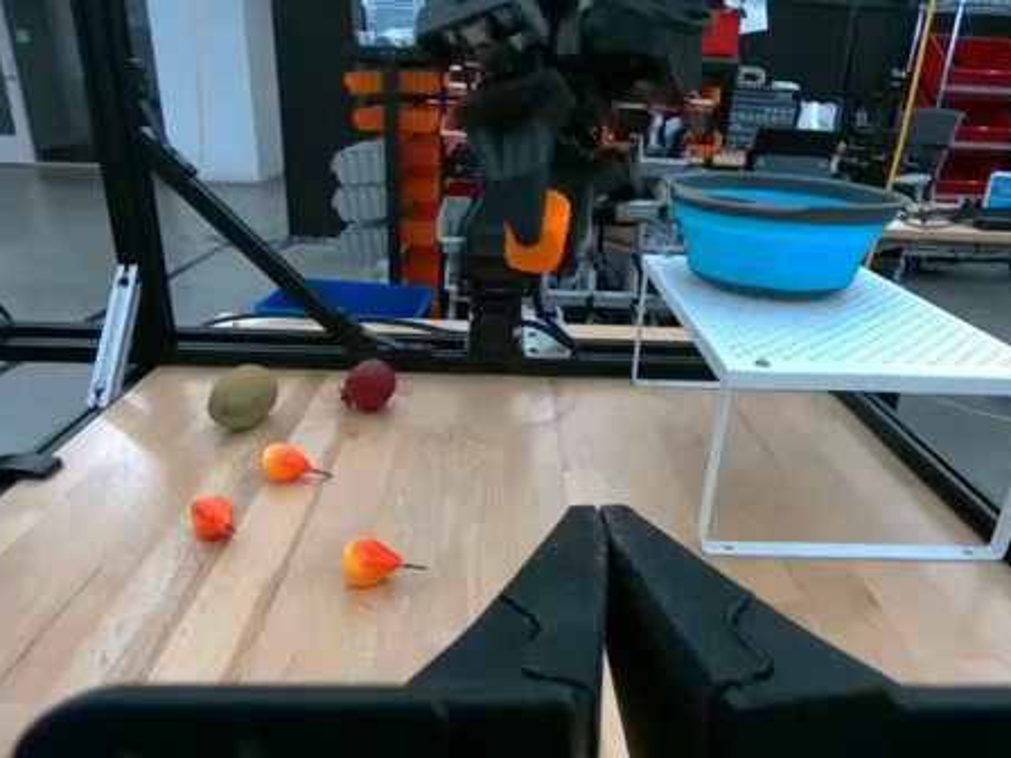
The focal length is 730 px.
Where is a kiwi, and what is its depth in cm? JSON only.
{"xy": [247, 391], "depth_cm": 63.6}
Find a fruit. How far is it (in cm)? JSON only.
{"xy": [368, 391], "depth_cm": 67.4}
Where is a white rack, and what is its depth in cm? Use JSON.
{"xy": [869, 339], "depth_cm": 50.4}
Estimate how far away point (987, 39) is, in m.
4.230
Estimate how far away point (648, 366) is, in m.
0.789
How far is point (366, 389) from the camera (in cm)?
67.3
